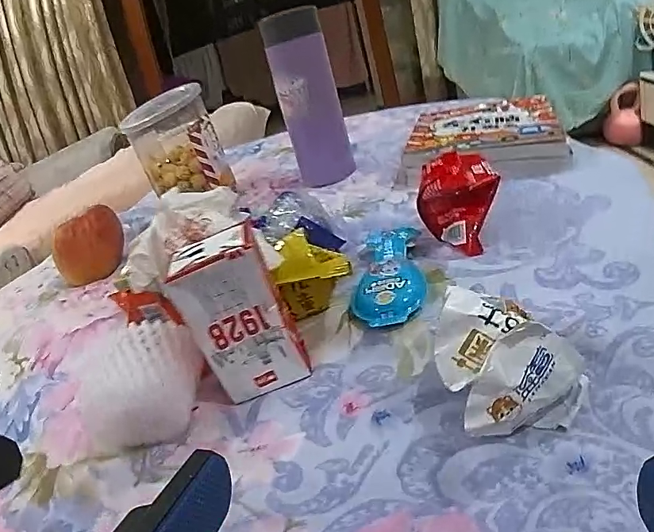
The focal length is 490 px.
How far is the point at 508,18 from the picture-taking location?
176.7 centimetres

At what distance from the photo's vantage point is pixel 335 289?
326 millimetres

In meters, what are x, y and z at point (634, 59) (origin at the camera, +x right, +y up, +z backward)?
(1.155, 0.864, -1.526)

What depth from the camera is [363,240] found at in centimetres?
39.5

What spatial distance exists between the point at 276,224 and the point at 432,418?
189 millimetres

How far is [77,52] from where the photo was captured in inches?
91.18

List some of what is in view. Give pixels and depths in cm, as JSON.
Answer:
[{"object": "blue packet", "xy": [390, 293], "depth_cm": 27.7}, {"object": "crumpled silver wrapper", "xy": [513, 368], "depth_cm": 17.4}, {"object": "red wrapper", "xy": [457, 202], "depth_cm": 32.7}]

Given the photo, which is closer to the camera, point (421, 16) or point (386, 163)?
point (386, 163)

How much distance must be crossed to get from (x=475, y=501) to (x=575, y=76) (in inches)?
73.50

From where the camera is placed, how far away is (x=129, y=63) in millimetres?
2606

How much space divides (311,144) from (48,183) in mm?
2451

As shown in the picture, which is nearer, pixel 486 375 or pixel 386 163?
pixel 486 375

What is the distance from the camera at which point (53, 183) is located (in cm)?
237.0

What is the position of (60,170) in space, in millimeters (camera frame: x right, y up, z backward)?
(-1494, 545, -2383)

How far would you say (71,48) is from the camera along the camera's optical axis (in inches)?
90.32

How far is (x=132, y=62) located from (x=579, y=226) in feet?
9.663

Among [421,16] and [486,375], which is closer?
[486,375]

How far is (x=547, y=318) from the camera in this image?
23.6cm
